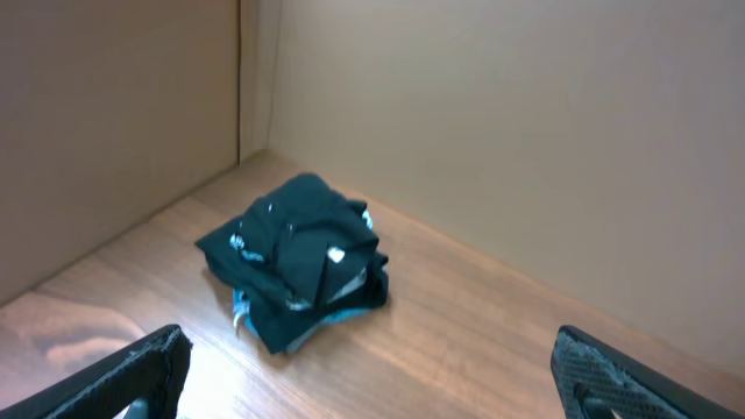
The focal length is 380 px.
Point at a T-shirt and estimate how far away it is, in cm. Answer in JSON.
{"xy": [297, 238], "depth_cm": 60.1}
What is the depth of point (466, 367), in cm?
66.5
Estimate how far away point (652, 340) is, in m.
0.81
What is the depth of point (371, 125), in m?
0.85
